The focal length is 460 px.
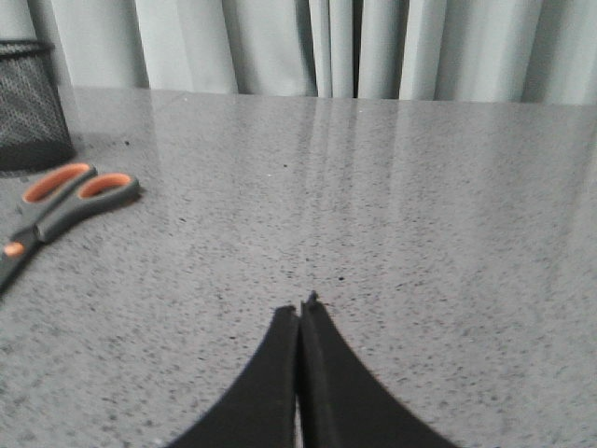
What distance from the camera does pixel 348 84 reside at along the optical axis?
0.66 meters

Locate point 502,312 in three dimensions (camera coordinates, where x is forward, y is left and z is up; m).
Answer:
(0.235, -0.102, -0.050)

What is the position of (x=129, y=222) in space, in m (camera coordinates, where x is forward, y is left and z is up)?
(0.319, 0.120, -0.006)

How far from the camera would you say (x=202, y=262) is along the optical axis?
274 mm

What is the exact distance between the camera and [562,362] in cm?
20.5

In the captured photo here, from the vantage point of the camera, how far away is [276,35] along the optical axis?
0.65 m

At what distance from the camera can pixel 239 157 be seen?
0.43m

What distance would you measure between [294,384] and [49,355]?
0.18 m

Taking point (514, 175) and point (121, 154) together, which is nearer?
point (514, 175)

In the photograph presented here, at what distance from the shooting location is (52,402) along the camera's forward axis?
7.37 inches

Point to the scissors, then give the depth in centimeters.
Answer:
(59, 203), 32.6 centimeters

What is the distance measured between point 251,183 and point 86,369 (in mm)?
205

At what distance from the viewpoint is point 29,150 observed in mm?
399

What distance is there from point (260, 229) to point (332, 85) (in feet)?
1.33

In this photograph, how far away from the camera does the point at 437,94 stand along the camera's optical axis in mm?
661

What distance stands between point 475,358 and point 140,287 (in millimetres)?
176

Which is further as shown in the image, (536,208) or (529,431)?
(536,208)

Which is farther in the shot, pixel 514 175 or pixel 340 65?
pixel 340 65
